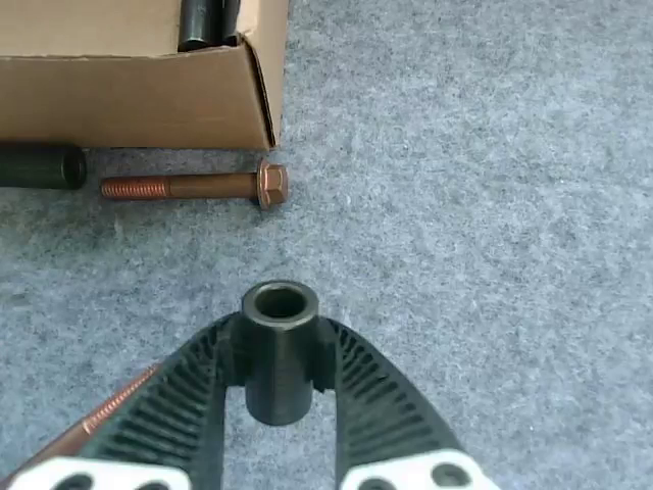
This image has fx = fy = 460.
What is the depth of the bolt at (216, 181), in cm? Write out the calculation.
Actual size ≈ 6.2 cm
Opposite edges: (133, 176), (287, 186)
Size in pixels = √((287 - 133)² + (186 - 176)²) = 154 px
Distance = focal length × actual size / size in pixels = 460 × 6.2 / 154 = 18.5 cm
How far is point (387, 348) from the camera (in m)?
0.171
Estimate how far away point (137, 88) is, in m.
0.149
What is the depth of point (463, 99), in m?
0.202
